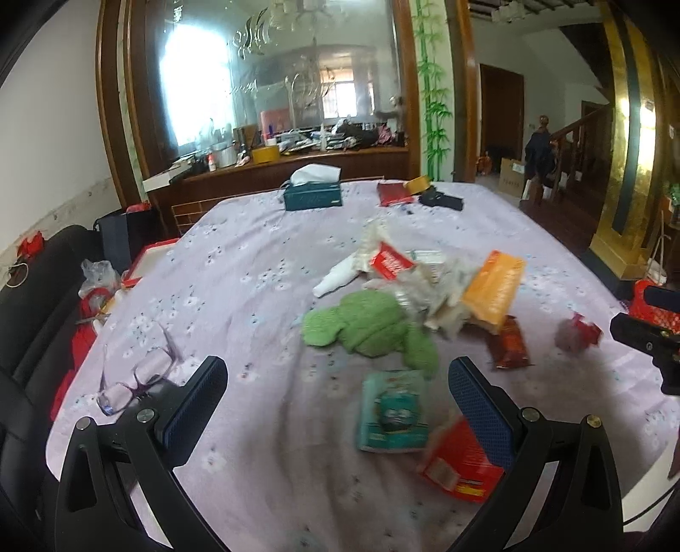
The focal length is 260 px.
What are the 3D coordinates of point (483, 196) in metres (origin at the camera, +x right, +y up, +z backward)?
(0.424, 0.252, -0.653)

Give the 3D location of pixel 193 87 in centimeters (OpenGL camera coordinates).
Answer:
(-82.9, 111.1, -100.2)

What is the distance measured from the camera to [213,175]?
36.11 inches

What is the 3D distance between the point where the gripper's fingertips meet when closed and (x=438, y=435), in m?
0.113

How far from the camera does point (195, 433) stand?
0.070 meters

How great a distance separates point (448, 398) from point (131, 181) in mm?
1626

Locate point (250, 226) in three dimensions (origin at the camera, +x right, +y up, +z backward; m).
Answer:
(-0.210, 0.133, -0.585)

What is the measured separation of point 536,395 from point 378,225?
0.914ft

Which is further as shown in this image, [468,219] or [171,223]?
[171,223]

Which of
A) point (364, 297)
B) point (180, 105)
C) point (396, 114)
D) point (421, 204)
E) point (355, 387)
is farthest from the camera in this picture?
point (180, 105)

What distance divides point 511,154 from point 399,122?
4.206 meters

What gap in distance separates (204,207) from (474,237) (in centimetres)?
104.8

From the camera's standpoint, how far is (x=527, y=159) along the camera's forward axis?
84.87 inches

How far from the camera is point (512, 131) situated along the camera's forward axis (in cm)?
343.3

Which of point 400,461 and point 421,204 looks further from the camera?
point 421,204

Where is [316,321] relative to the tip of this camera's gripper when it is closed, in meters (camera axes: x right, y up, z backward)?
(-0.023, -0.007, -0.144)

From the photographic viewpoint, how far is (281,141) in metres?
1.009

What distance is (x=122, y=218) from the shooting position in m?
0.826

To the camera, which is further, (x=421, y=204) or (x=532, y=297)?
(x=421, y=204)

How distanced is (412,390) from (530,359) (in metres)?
0.154

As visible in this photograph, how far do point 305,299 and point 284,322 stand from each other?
0.048 metres

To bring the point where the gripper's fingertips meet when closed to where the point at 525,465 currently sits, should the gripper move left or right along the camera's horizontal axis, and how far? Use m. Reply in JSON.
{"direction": "right", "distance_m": 0.047}

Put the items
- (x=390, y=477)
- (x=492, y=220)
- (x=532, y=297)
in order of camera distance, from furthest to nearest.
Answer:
1. (x=492, y=220)
2. (x=532, y=297)
3. (x=390, y=477)

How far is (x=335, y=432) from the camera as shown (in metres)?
0.202

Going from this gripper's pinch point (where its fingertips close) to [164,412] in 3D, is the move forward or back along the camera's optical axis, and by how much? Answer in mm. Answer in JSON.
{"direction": "back", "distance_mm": 68}

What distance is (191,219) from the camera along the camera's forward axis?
1061 millimetres

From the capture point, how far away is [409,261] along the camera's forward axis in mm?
299
